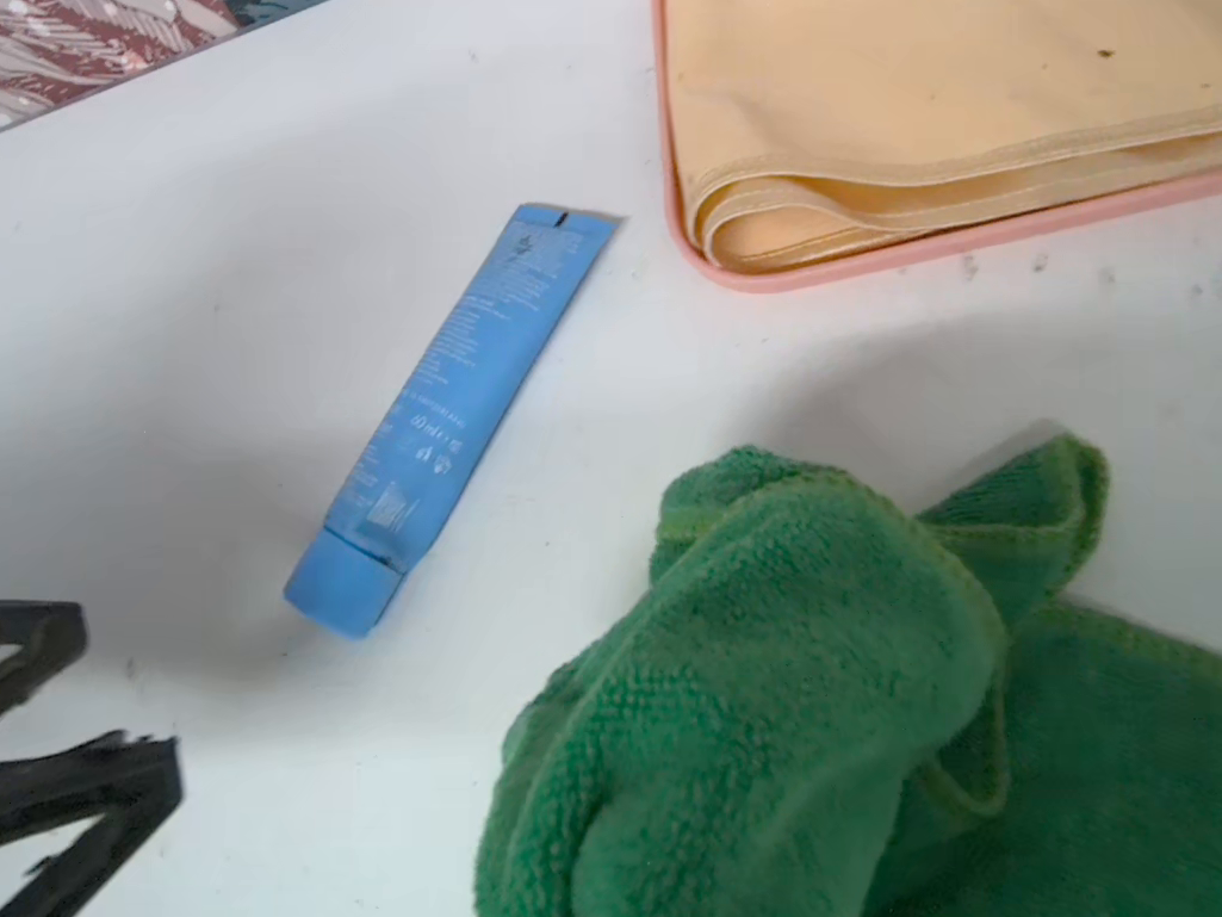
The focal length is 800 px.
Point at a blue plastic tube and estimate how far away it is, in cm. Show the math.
Location: (396, 501)
Endpoints: (321, 624), (571, 211)
Size in the image = √((571 − 321)² + (624 − 211)²) = 483 px
Real size ≈ 14.7 cm
Distance from the camera = focal length × real size ÷ size in the image = 800 × 14.7 ÷ 483 = 24.3 cm
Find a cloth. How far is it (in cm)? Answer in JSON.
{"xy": [1040, 912], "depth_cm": 14.6}
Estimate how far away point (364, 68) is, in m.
0.377
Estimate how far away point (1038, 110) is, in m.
0.225
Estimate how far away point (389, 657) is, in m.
0.243
